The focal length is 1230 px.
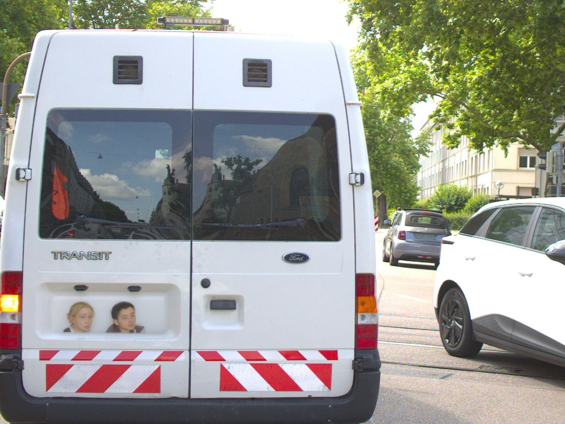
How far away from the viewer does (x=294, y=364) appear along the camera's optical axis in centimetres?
597

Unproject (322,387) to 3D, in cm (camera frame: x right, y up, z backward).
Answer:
(19, -85, -599)

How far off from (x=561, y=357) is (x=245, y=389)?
446cm

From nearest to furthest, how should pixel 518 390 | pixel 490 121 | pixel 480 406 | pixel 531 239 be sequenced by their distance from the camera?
1. pixel 480 406
2. pixel 518 390
3. pixel 531 239
4. pixel 490 121

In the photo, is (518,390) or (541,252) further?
(541,252)

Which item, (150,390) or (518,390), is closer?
(150,390)

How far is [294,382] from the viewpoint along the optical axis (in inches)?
235

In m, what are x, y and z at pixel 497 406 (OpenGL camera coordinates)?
(1.55, -1.40, -8.89)

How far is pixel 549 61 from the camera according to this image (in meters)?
50.2

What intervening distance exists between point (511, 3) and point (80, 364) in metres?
30.0

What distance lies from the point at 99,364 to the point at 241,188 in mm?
2838

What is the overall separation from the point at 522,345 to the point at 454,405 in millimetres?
1432

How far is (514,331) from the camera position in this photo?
34.1 ft

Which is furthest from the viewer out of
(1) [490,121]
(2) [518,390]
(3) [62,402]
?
(1) [490,121]

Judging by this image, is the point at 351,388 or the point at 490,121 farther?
the point at 490,121

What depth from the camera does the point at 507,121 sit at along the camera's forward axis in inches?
2238

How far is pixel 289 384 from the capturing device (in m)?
5.90

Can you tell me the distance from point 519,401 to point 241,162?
8.99ft

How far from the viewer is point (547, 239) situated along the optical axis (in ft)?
34.8

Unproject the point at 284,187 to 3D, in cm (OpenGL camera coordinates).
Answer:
(1, 16, -845)

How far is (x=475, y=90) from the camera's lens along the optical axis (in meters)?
58.0

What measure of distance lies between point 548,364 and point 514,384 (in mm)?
372

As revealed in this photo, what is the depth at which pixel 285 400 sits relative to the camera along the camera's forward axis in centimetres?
599
